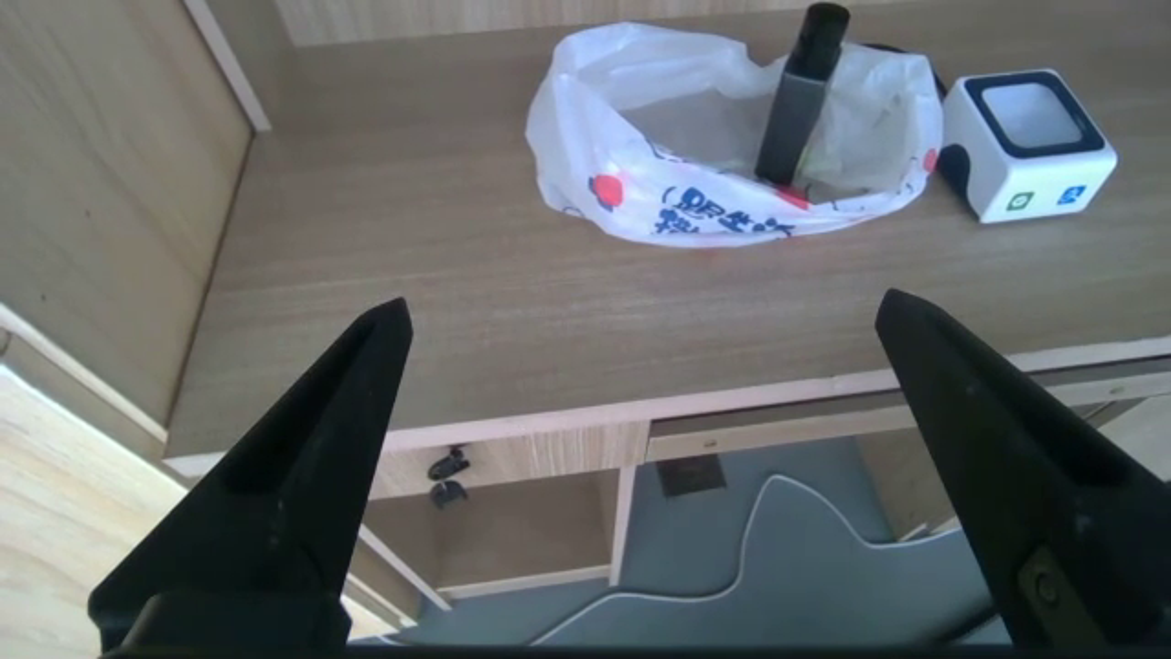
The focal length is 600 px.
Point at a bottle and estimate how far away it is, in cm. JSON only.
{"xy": [802, 92], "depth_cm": 43.9}
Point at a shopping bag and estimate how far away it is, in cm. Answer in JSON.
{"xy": [604, 165], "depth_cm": 40.7}
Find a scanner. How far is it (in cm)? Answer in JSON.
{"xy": [1034, 141], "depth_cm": 45.6}
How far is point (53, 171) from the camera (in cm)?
31.3
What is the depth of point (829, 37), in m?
0.416
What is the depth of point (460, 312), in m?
0.431
